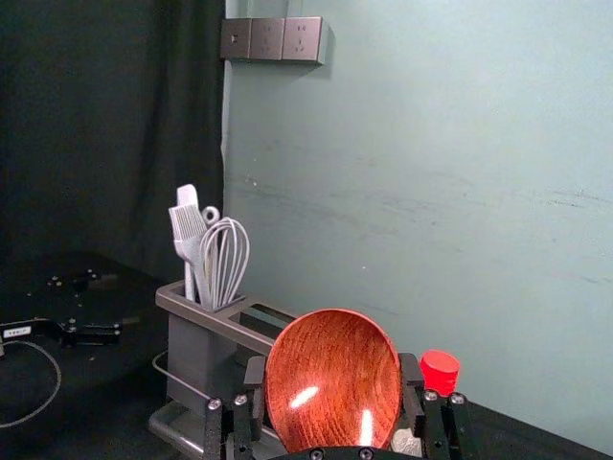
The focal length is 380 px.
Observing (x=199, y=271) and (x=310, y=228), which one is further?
(x=310, y=228)

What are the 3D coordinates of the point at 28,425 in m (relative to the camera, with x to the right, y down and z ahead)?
(-0.289, 0.202, 0.389)

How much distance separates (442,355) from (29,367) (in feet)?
1.606

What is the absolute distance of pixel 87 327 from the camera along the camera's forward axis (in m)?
0.393

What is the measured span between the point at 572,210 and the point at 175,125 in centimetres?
84.7

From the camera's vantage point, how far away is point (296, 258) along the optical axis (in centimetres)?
95.1

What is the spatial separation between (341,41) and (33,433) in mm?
818

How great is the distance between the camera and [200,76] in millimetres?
890

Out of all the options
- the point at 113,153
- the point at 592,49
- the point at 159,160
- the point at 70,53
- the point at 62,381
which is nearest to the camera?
the point at 62,381

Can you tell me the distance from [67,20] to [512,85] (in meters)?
0.826

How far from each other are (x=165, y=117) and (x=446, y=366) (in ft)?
2.696

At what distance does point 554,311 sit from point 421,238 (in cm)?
28.1

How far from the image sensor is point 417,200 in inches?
31.15

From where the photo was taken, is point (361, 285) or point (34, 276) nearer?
point (34, 276)

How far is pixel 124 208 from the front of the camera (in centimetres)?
88.2

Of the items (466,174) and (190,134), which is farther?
(190,134)

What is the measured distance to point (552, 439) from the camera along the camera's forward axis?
47.0cm

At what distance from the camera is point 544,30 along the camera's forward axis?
63.9cm

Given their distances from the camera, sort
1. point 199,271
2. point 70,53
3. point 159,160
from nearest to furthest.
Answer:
point 199,271 < point 70,53 < point 159,160

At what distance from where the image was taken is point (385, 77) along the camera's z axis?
0.772 metres

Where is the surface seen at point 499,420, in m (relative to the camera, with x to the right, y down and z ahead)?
(0.254, 0.249, 0.491)

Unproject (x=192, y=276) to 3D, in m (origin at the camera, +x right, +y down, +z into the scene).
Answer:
(-0.113, 0.046, 0.376)

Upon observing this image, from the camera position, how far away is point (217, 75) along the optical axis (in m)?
0.910
